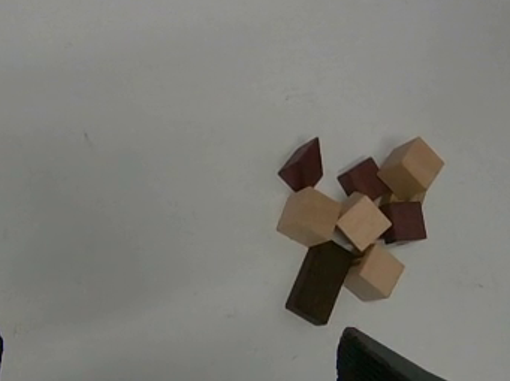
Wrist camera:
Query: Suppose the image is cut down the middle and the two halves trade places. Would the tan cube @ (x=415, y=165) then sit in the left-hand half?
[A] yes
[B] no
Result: [A] yes
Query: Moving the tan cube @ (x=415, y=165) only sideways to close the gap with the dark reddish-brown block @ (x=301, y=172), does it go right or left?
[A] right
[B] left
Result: [B] left
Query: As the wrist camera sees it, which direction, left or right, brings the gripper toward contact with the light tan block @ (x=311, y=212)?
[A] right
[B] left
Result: [A] right
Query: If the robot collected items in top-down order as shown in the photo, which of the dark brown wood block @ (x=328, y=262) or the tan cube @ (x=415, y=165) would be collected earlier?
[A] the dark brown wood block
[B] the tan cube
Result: [B] the tan cube
